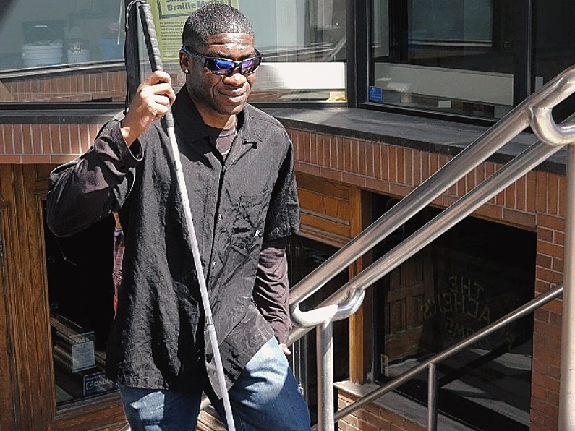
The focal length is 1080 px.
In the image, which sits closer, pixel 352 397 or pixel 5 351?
pixel 352 397

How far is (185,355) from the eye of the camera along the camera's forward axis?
9.80ft

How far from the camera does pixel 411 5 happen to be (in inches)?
265

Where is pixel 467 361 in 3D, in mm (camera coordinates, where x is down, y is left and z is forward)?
(863, -1064, 6494)

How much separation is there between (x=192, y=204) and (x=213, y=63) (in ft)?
1.29

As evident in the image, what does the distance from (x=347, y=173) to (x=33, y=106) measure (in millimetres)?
2618

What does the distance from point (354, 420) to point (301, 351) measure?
1.03 m

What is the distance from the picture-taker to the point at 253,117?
3139 mm

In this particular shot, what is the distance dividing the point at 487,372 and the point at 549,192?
5.29 ft

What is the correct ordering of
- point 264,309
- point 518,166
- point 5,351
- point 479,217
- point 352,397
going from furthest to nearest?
point 5,351 → point 352,397 → point 479,217 → point 264,309 → point 518,166

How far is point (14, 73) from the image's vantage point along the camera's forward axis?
7.79 meters

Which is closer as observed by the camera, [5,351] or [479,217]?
[479,217]

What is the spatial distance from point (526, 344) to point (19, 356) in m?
5.47

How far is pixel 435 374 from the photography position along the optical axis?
5.35 m

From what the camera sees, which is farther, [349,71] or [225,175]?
[349,71]

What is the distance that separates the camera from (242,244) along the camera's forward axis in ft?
10.1

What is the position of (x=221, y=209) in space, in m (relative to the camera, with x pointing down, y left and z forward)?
(-0.02, 0.18, 3.02)

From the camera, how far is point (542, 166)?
5.11 meters

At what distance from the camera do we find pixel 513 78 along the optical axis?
6003 millimetres

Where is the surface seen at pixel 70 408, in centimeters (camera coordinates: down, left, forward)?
(186, 209, 1037)

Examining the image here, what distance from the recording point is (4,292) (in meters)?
9.74

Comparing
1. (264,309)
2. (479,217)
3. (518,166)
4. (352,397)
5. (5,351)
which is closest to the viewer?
(518,166)

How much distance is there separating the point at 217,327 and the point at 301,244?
4892mm
